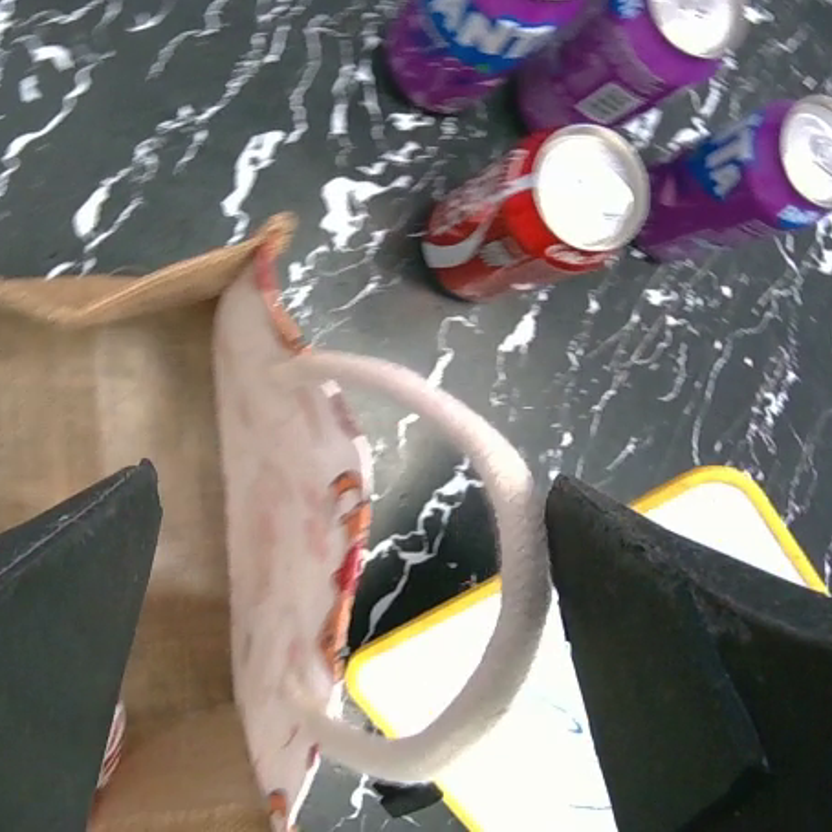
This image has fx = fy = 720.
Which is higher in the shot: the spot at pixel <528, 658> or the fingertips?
In the shot, the fingertips appear higher than the spot at pixel <528, 658>.
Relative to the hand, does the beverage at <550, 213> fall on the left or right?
Easy: right.
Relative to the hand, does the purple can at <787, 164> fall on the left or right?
Easy: right.
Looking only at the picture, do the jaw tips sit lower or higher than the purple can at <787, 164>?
The jaw tips are lower in the picture.
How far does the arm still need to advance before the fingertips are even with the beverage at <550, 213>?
I'd say 16.5 centimeters.
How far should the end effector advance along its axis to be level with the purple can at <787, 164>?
About 21.7 centimeters, forward only.
